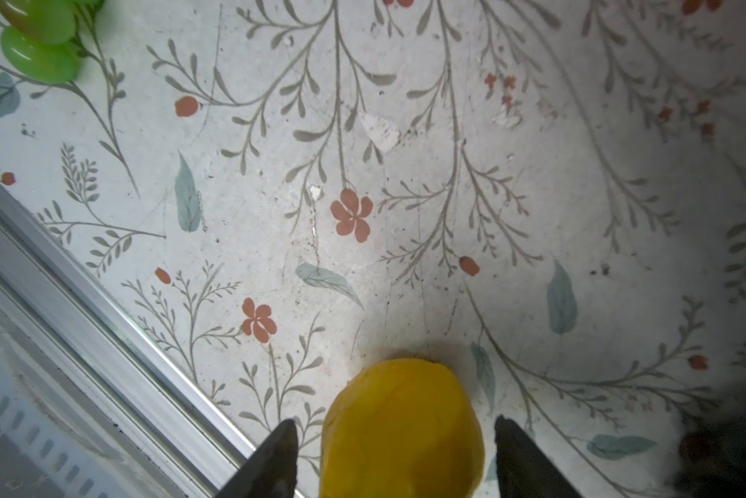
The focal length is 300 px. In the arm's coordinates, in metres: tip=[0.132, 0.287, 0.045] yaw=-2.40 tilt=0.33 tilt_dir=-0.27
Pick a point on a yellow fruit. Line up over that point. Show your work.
Yellow fruit: pixel (399, 468)
Spot straight below the gripper: (396, 437)
Error right in the image ~ 0.004 m
Error up in the image ~ 0.001 m
Image right, in the arm's axes = (cos(yaw), sin(yaw)) = (cos(-2.40), sin(-2.40)) = (-0.737, -0.675)
Image up, in the arm's axes = (-sin(yaw), cos(yaw)) = (0.675, -0.737)
Move = error right * image right + error up * image up = 0.004 * (-0.737, -0.675) + 0.001 * (0.675, -0.737) = (-0.002, -0.003) m
New position = tip + move = (0.132, 0.287) + (-0.002, -0.003) = (0.130, 0.284) m
Distance to move = sqrt((-0.002)**2 + (-0.003)**2) = 0.004 m
Lined up before moving (within 0.02 m)? 0.004 < 0.02, so yes
